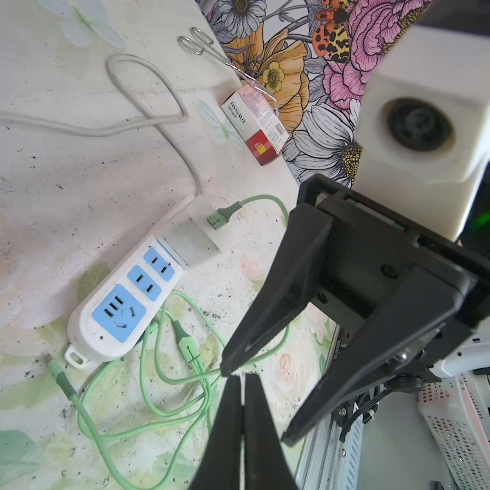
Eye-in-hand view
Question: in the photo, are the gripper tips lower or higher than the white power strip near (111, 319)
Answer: lower

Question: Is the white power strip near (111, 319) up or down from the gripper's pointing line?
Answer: down

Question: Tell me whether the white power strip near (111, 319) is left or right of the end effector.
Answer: left

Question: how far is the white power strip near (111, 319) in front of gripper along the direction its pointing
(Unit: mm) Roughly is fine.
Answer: 109 millimetres

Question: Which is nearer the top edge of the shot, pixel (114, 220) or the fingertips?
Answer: pixel (114, 220)

